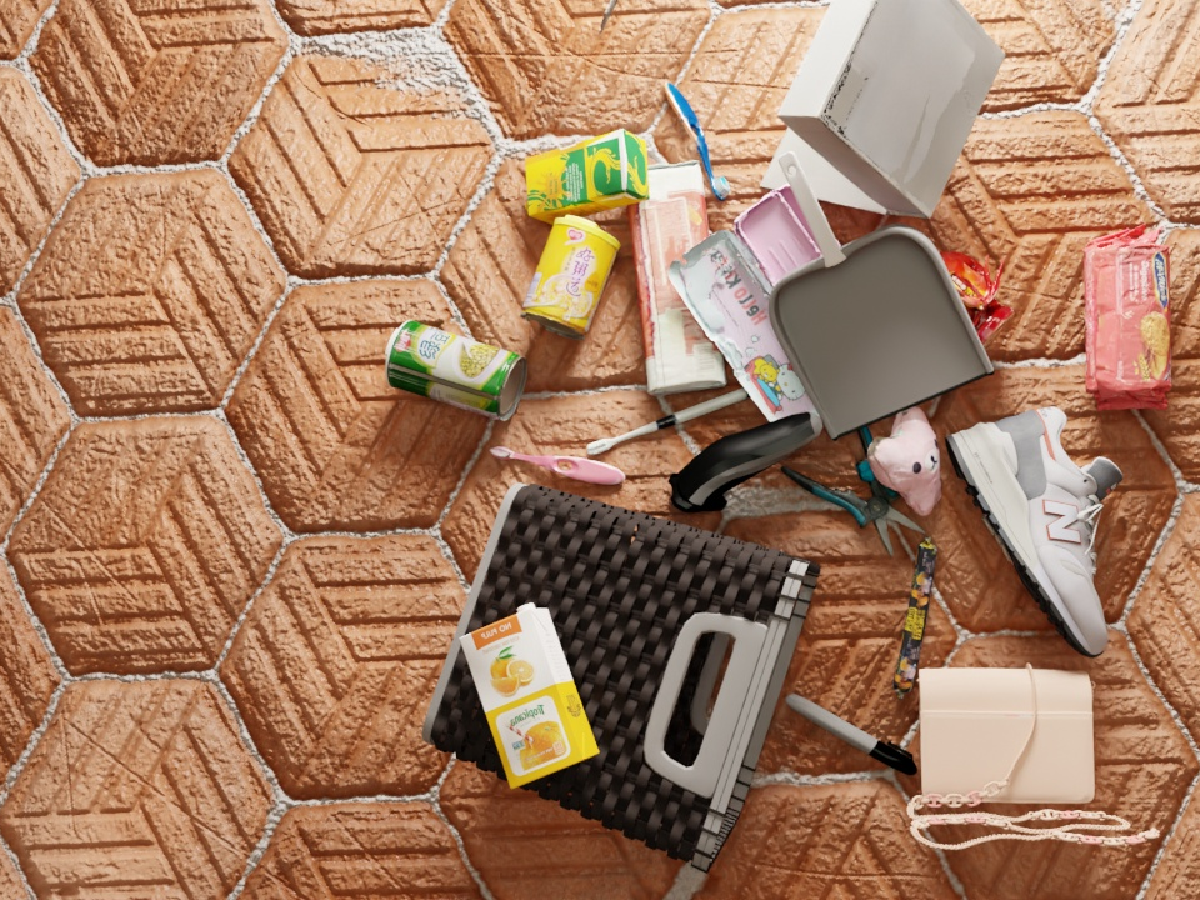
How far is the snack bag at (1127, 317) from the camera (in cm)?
107.1
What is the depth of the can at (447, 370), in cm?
110.1
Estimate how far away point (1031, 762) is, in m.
0.923
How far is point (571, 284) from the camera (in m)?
1.071
